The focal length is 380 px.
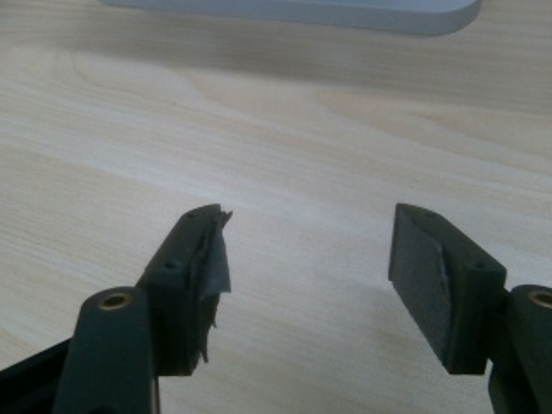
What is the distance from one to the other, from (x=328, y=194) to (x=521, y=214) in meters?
0.071

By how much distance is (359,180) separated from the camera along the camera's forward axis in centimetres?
15.5

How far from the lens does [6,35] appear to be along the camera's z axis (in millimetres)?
246

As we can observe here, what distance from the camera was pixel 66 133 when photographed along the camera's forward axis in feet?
0.646

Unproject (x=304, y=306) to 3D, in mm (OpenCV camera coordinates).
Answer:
(11, 37, 139)

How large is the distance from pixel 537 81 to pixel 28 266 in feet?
0.776

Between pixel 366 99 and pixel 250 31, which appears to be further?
pixel 250 31

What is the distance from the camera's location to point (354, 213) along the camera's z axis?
0.150 metres

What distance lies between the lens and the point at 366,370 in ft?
0.416

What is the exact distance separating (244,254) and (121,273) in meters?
0.054

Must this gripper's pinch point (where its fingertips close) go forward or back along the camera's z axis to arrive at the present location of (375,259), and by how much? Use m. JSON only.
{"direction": "forward", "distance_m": 0.028}

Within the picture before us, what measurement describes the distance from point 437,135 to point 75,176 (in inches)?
6.67

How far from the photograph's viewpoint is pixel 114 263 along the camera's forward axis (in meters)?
0.161

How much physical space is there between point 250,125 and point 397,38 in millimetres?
82

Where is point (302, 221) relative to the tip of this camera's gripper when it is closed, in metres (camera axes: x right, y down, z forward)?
(0.003, -0.001, 0.040)

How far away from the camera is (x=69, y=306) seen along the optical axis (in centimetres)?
15.7

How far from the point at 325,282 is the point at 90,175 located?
0.125m

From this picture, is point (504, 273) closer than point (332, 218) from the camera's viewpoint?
Yes

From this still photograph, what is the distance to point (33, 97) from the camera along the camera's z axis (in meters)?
0.214

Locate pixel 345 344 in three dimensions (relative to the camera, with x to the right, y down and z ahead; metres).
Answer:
(0.024, 0.048, 0.131)

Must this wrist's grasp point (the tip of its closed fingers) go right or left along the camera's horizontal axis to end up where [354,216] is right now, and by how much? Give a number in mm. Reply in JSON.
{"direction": "right", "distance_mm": 23}

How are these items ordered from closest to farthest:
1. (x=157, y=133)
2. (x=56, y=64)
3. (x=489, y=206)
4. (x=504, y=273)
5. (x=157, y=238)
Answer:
(x=504, y=273) → (x=489, y=206) → (x=157, y=238) → (x=157, y=133) → (x=56, y=64)

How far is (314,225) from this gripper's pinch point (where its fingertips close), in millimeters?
39

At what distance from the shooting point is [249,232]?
15.5cm

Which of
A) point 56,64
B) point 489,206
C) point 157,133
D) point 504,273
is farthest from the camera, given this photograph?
point 56,64

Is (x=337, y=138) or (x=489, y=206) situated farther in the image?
(x=337, y=138)

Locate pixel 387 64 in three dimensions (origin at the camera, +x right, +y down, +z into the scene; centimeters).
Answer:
(5.2, -6.7, 17.5)
